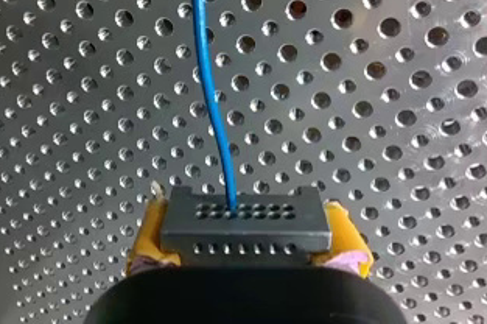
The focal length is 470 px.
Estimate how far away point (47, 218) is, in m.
0.32
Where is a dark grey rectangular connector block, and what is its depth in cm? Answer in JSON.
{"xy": [269, 234], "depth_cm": 11.1}
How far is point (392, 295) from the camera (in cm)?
28.4
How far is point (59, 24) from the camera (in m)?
0.23
